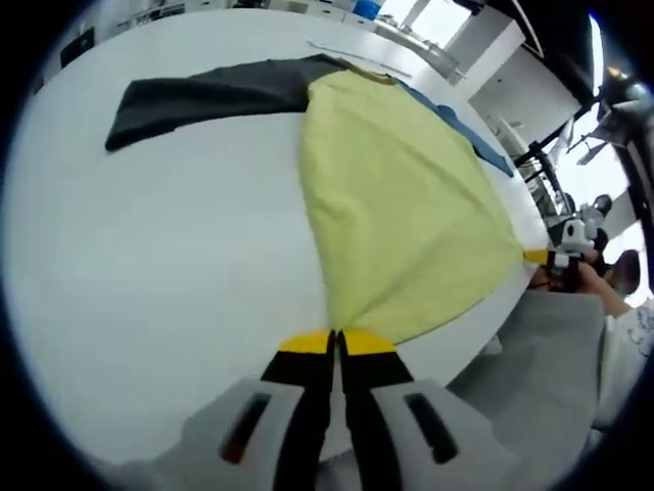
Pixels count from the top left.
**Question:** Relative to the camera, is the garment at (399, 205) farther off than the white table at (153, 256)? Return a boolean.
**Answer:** true

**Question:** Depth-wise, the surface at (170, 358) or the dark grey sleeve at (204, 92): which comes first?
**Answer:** the surface at (170, 358)

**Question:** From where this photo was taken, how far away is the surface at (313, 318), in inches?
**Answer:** 5.1 inches

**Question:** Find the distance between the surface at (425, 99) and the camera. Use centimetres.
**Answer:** 36.7 centimetres

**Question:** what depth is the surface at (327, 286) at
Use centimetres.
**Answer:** 14.0 centimetres

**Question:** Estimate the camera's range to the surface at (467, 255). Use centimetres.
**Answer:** 21.0 centimetres

